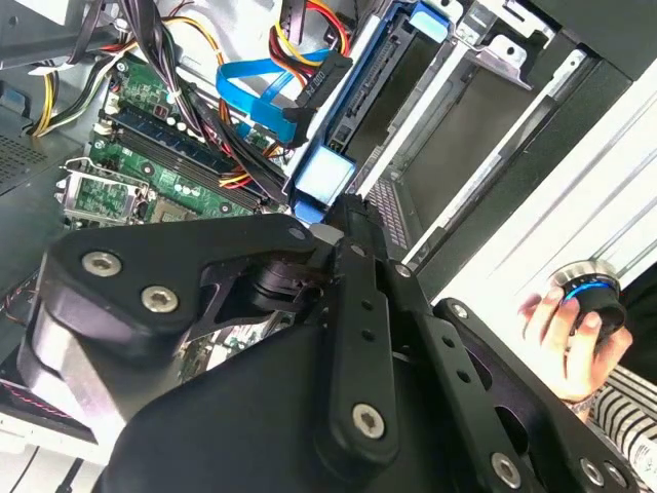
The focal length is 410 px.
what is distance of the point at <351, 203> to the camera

Roughly 157 mm.

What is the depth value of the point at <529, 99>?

Somewhere near 184 mm.

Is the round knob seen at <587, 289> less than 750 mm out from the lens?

yes

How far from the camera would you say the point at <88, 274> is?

It's about 66 mm away.

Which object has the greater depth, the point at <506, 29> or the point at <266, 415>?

My answer is the point at <506, 29>.

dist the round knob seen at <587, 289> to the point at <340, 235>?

I'd say 365 mm.

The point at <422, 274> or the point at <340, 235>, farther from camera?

The point at <422, 274>, by depth.

